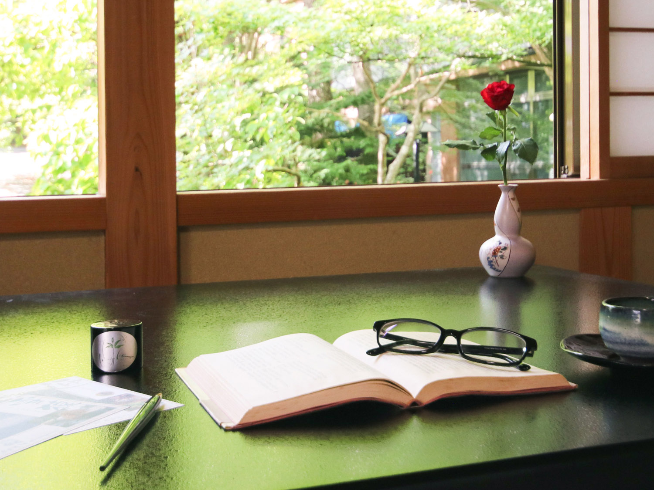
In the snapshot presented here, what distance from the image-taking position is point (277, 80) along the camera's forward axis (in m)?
3.21

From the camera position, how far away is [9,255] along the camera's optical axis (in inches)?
83.7

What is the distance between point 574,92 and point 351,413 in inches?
99.9

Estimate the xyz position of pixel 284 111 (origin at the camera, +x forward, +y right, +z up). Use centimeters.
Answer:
(320, -18, 58)

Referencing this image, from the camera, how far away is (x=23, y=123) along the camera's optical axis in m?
2.69

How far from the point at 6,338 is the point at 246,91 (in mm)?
2292

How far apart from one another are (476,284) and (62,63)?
6.34ft

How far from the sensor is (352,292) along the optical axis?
4.92 feet

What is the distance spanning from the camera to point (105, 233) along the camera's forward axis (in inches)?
86.4

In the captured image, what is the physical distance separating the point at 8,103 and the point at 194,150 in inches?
28.5

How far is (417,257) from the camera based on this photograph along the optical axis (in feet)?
8.56

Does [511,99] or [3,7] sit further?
[3,7]

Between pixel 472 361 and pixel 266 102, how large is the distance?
251 centimetres

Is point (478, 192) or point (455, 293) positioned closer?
point (455, 293)

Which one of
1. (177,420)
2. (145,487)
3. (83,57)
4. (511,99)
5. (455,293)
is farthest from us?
(83,57)

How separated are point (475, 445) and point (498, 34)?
9.71 ft

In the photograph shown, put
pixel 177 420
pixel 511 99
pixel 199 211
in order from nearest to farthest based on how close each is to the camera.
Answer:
pixel 177 420 → pixel 511 99 → pixel 199 211

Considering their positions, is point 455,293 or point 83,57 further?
point 83,57

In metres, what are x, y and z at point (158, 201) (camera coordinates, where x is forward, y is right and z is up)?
(2.23, -0.51, 0.13)

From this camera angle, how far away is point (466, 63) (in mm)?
3342

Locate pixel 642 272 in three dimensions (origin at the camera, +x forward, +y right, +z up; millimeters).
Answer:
(2887, 1219, -108)

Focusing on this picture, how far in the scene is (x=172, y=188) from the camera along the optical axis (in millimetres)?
2236

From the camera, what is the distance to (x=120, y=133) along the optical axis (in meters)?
2.17
